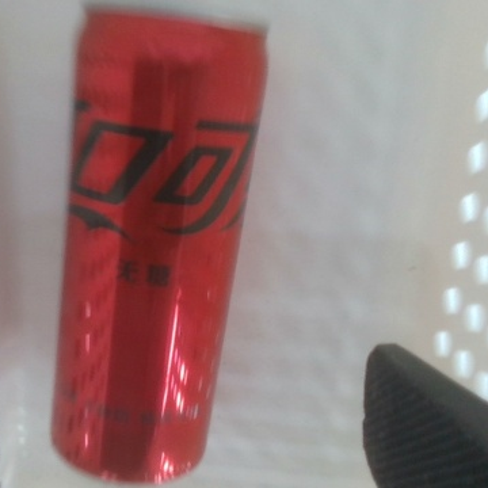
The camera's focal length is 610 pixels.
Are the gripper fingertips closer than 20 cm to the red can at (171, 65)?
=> Yes.
